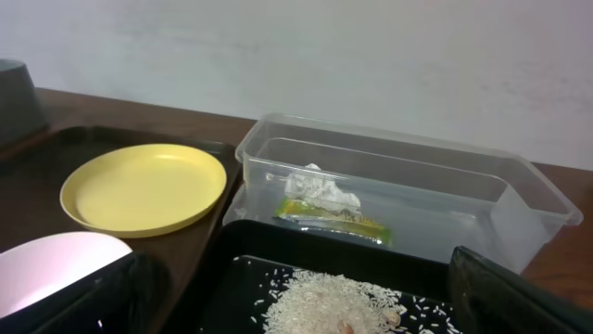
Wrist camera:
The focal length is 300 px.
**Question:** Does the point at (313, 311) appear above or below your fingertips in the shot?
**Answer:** In the shot, the point at (313, 311) is below the fingertips.

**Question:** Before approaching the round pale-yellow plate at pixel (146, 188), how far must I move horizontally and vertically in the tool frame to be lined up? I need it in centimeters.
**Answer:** It's 18.9 cm left and 11.4 cm down in the gripper's frame.

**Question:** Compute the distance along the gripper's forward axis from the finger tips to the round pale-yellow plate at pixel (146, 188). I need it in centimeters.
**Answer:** Estimated 26.1 cm.

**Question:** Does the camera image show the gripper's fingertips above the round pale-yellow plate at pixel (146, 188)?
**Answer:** No.

